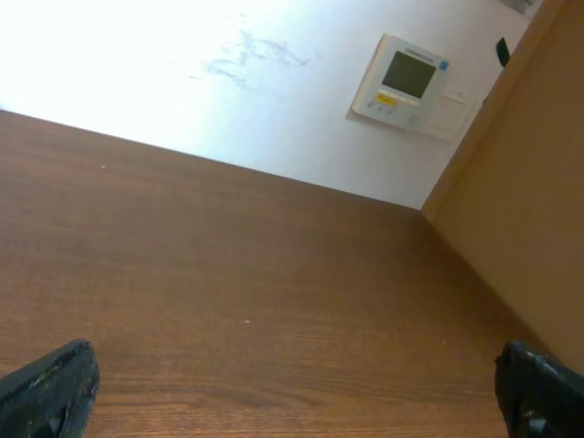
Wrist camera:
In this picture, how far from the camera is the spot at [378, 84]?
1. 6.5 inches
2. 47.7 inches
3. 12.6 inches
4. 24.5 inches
4.
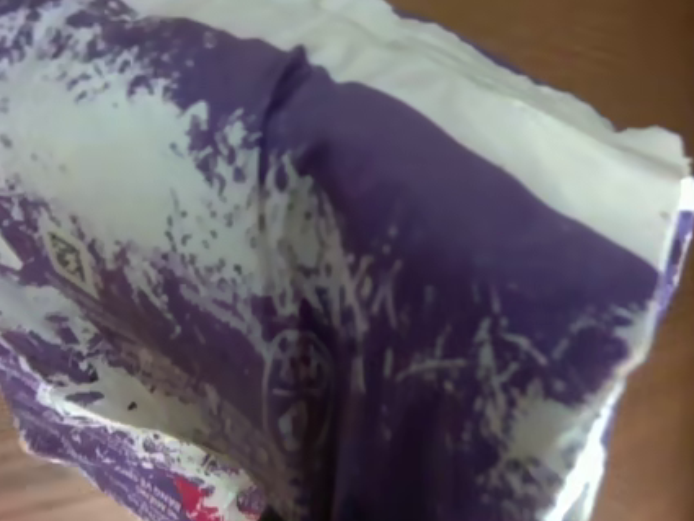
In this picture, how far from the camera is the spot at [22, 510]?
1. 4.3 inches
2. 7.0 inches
2.
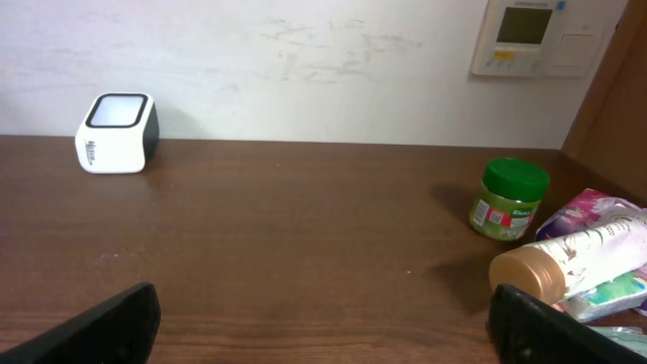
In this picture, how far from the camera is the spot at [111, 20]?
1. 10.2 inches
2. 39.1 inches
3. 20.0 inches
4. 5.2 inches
3.
